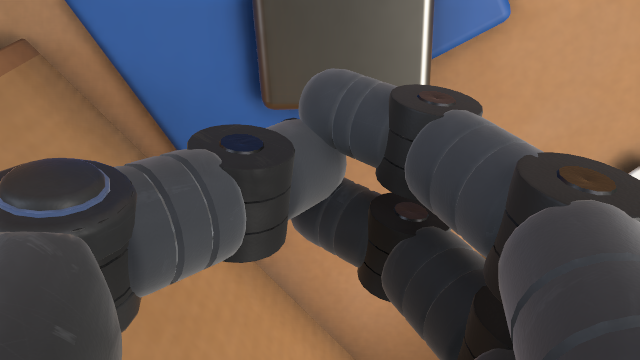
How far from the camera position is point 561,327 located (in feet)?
0.217

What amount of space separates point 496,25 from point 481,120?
0.193 metres

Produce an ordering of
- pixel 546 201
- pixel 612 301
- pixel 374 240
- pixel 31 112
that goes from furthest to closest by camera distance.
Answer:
pixel 31 112
pixel 374 240
pixel 546 201
pixel 612 301

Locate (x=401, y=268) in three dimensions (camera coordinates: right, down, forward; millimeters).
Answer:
(19, 20, 127)

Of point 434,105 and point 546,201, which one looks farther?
point 434,105

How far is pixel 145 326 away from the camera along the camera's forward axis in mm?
253

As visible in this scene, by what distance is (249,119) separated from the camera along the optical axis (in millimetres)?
309

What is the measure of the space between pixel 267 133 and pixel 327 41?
15.4 cm

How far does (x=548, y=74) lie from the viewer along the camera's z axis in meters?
0.307

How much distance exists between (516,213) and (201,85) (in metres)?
0.236

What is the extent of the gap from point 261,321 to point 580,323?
0.287 meters

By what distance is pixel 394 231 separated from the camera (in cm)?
13.1

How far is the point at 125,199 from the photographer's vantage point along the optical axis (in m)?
0.096

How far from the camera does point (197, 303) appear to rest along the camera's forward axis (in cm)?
29.4

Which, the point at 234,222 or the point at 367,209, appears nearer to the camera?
the point at 234,222

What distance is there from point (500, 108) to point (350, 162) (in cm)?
9.3

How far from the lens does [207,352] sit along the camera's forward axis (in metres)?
0.278

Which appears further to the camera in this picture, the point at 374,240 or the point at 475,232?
the point at 374,240

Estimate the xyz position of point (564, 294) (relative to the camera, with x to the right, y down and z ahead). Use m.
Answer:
(0.031, 0.014, 0.069)

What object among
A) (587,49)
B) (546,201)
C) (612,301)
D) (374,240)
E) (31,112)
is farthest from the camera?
(587,49)

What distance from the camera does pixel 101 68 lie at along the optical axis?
310mm

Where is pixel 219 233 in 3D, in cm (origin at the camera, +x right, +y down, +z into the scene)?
(-2.0, 1.1, 11.1)
